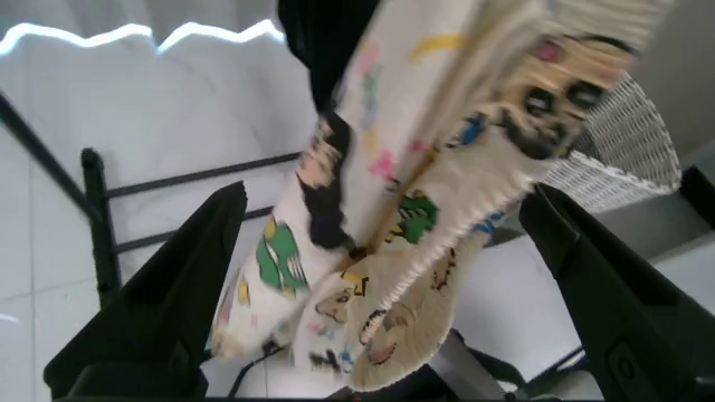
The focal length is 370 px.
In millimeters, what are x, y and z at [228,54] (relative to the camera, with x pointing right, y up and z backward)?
(-389, 467, -1105)

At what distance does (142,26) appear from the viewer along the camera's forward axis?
3.446ft

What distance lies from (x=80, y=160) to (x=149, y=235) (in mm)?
239

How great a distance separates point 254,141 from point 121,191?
1.105 ft

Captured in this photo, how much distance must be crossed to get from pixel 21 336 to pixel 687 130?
70.49 inches

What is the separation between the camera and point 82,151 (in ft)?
2.736

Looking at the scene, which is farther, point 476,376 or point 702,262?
point 702,262

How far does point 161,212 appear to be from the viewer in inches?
32.28

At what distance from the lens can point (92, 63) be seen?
0.955 m

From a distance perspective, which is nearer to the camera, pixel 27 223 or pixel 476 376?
pixel 476 376

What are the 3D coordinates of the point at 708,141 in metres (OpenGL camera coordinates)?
(1.088, 0.201, -1.101)

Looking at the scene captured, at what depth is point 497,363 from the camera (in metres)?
0.622

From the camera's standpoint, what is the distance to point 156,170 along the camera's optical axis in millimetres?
863

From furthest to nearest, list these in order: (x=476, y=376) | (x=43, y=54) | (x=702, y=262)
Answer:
(x=43, y=54)
(x=702, y=262)
(x=476, y=376)

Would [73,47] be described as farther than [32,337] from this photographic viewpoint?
Yes

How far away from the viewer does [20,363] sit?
62.0cm

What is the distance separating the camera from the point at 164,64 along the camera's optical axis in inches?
40.19

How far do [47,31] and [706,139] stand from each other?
193.2 cm

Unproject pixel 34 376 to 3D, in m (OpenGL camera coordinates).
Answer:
(-0.551, -0.293, -0.618)

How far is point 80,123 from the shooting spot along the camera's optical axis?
869mm

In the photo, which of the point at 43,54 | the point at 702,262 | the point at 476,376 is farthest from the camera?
the point at 43,54

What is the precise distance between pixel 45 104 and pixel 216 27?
1.729 ft

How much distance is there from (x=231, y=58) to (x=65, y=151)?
51.6 cm
